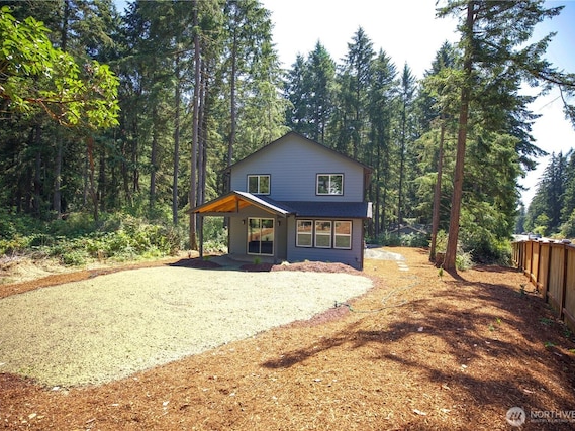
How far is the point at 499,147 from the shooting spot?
16.7 m

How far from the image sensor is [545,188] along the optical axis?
7614 cm

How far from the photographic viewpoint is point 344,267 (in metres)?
13.1

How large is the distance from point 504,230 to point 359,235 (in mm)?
10970

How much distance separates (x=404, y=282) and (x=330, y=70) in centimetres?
2952

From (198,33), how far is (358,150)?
800 inches

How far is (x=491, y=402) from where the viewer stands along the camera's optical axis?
114 inches

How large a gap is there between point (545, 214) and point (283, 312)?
286 feet

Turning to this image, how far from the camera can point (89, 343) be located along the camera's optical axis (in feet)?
16.8

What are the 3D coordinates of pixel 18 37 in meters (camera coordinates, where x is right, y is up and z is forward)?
(-2.48, 1.64, 2.71)

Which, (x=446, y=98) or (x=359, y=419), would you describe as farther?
(x=446, y=98)

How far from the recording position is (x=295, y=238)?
15723 mm

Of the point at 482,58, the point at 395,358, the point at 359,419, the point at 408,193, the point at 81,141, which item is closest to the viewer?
the point at 359,419

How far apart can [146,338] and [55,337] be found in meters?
1.69

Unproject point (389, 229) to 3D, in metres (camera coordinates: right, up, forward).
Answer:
(12.51, -1.74, 38.12)

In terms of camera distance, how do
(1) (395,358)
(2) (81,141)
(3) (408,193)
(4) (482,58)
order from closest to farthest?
1. (1) (395,358)
2. (4) (482,58)
3. (2) (81,141)
4. (3) (408,193)

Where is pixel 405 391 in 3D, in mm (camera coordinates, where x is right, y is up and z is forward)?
(1162, -1736, 3063)

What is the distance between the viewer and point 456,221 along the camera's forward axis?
12839mm

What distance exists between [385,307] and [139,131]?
20.8 metres

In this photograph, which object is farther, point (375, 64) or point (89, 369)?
point (375, 64)

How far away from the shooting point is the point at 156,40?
719 inches

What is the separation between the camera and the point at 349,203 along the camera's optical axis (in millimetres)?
15706

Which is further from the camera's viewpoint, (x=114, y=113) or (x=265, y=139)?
(x=265, y=139)
